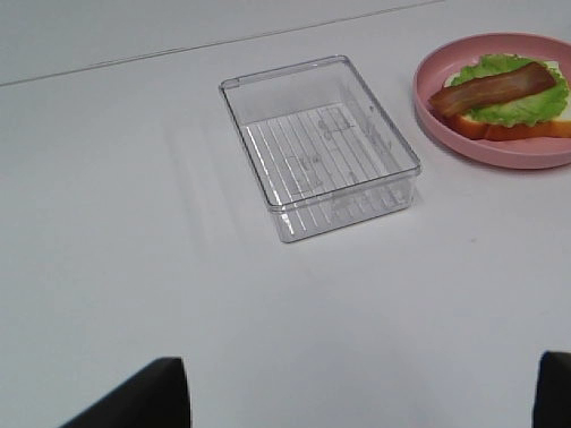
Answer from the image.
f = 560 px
how far the bread slice at (570,123) from the brown bacon strip at (533,78)
(Unit: centimetres) Roughly is fine. Answer: 6
How long is the brown bacon strip at (533,78) at its longest point? (Unit: centimetres) Roughly is fine. Answer: 13
please estimate depth for the bread slice at (570,123)
(Unit: centimetres) Roughly is fine. Answer: 54
